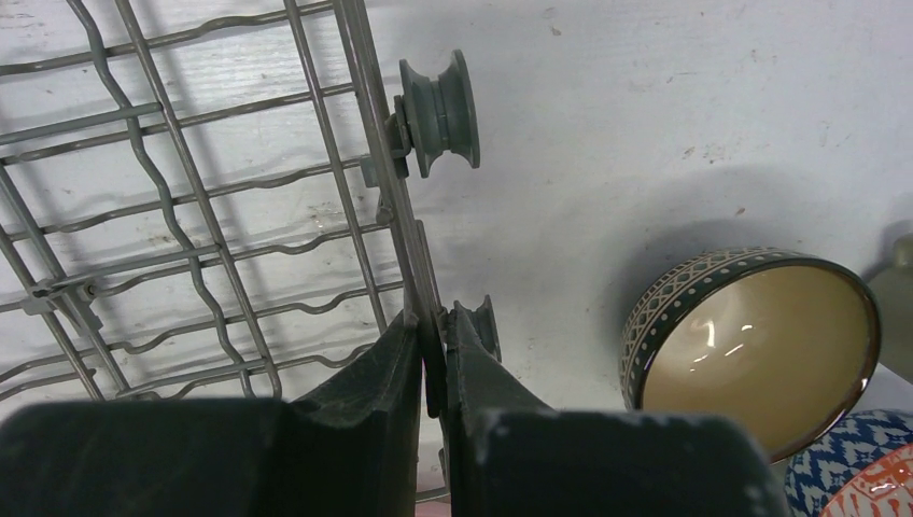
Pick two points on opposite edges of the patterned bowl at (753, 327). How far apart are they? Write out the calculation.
Real size: about 11.0 cm
Edge pixels: (638, 302), (865, 385)
Size in pixels = sqrt((865 - 638)^2 + (385 - 302)^2) = 242 px
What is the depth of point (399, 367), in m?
0.093
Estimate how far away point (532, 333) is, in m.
0.247
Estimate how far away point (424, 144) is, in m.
0.108
